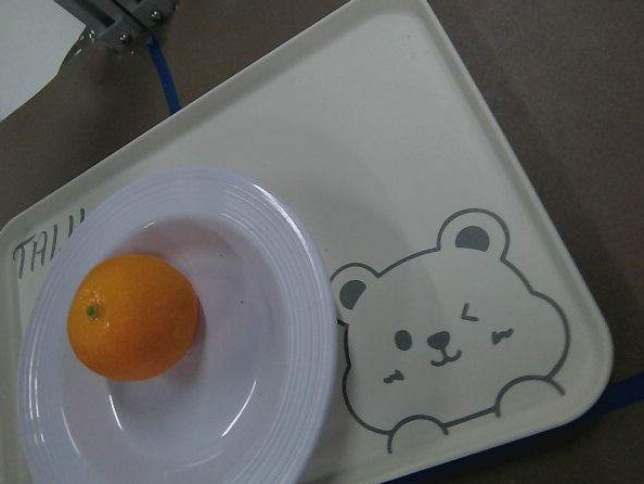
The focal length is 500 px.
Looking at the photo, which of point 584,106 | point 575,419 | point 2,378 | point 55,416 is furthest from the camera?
point 2,378

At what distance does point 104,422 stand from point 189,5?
0.985 feet

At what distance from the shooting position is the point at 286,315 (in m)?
0.249

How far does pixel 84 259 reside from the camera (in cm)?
31.9

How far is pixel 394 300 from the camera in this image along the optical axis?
258 mm

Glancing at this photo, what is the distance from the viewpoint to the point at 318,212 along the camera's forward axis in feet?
0.946

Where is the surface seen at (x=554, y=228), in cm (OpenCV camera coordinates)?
(10.8, -0.6, 23.3)

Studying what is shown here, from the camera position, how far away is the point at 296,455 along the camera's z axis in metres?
0.227

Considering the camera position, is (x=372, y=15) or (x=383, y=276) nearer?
(x=383, y=276)

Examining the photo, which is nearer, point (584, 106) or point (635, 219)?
point (635, 219)

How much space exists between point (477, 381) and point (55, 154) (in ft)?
1.212

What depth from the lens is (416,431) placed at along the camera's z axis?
0.788 ft

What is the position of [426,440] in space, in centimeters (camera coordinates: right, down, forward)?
(4.9, 9.3, 23.8)

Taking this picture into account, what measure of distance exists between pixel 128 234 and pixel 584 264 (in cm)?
25.0

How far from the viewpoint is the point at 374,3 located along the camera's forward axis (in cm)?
30.0

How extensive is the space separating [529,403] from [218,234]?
0.589ft

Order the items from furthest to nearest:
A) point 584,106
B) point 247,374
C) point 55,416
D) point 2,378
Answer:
point 2,378, point 55,416, point 247,374, point 584,106

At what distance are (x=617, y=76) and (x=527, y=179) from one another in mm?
66

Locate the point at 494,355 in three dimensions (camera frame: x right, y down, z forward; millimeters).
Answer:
(80, 52, 233)

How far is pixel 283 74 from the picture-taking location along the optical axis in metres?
0.321

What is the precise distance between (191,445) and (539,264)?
0.677ft

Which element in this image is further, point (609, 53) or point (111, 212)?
point (111, 212)

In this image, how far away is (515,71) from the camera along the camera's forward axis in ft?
0.859
